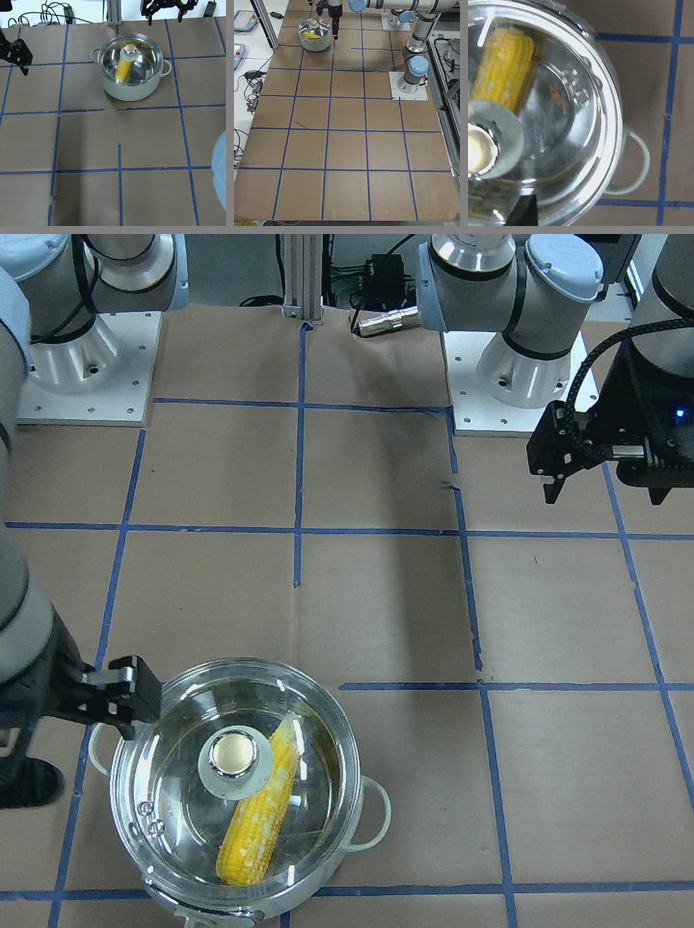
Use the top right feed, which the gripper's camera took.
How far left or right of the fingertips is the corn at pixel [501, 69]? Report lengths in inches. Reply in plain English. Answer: Compared with the fingertips, the corn at pixel [501, 69] sits off to the side by 4.8 inches left.
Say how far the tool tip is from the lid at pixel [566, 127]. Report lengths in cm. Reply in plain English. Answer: The distance separating the lid at pixel [566, 127] from the fingertips is 23.9 centimeters.
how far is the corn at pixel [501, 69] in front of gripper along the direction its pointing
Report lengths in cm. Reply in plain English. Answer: Along the gripper's pointing direction, the corn at pixel [501, 69] lies ahead of the fingertips by 17.0 centimeters.
